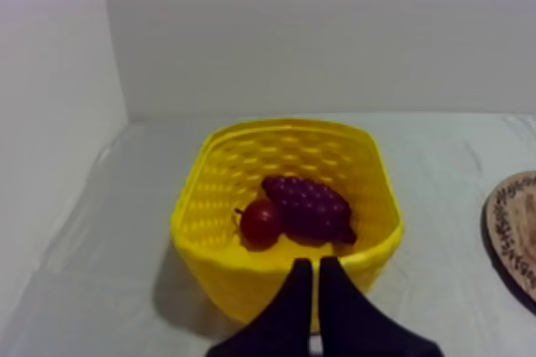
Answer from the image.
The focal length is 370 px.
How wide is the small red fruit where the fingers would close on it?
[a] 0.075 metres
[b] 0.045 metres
b
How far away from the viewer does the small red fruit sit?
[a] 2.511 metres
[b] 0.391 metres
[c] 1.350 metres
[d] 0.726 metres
b
